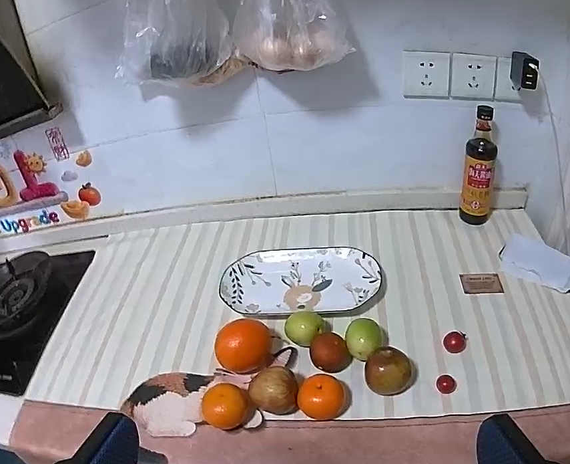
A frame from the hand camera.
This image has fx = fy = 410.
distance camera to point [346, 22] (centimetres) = 65.7
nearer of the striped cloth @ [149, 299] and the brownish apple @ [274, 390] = brownish apple
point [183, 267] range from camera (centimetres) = 82.6
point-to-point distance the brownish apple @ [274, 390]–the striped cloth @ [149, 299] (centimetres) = 36.5
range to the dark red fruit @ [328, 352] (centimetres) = 55.6
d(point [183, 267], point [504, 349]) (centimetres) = 62.0
